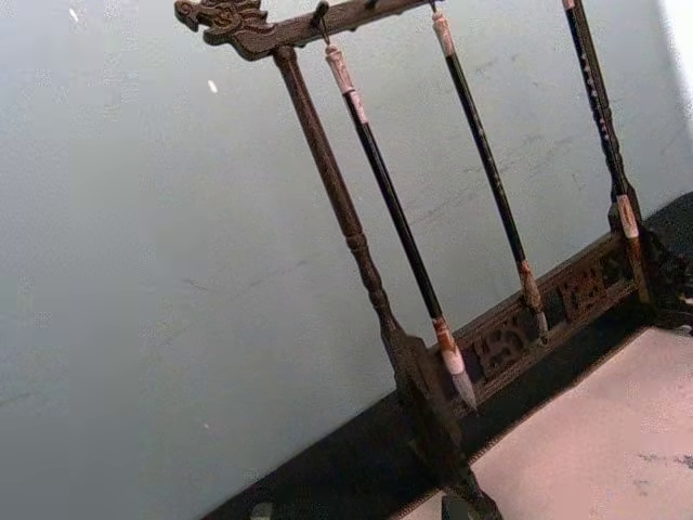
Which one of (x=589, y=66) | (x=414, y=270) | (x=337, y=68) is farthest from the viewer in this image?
(x=589, y=66)

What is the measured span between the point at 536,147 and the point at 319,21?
0.343 m

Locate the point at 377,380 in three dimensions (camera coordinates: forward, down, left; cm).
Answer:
(47.7, 14.2, -3.2)

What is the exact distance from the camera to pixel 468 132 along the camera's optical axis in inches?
17.85

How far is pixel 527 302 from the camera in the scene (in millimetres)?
305

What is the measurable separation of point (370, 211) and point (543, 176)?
0.729ft

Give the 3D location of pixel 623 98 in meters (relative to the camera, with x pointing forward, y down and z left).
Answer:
(0.519, -0.191, -0.338)

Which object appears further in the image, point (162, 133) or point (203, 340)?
point (203, 340)

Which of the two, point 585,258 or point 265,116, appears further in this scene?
point 265,116

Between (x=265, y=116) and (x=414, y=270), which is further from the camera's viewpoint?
(x=265, y=116)

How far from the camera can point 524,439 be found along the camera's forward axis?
0.308 meters

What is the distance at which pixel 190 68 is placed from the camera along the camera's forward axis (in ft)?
1.156

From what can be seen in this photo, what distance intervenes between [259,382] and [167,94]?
280mm

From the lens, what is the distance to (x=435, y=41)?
1.382 ft

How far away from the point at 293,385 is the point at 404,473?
16.5 cm

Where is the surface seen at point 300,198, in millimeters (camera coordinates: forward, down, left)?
(406, -52, 45)

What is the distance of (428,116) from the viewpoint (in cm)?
43.4

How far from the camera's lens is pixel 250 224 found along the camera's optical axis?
1.299 ft

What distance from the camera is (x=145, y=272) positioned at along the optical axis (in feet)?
1.223

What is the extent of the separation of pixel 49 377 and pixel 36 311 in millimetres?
60

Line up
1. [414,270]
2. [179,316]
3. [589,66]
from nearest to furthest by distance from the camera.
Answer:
[414,270] < [589,66] < [179,316]

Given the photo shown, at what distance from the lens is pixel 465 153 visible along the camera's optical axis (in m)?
0.458

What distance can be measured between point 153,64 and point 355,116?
0.196 m
